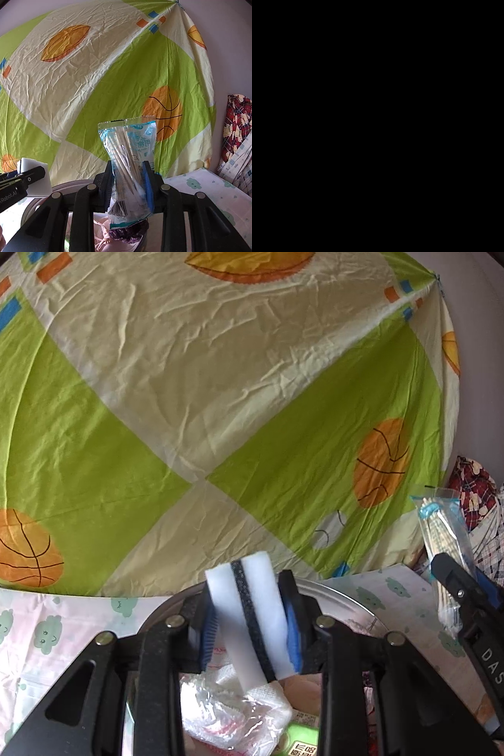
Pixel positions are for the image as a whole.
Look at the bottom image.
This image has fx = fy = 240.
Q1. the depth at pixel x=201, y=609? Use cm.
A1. Somewhere near 8.4 cm.

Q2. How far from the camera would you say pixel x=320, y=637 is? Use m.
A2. Around 0.071 m.

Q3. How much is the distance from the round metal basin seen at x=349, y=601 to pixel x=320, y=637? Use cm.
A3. 22.9 cm

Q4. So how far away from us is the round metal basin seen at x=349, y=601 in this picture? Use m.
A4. It's roughly 0.263 m from the lens.

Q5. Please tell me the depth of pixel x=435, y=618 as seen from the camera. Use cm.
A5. 30.0 cm, roughly.

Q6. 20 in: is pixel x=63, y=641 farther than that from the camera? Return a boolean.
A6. False

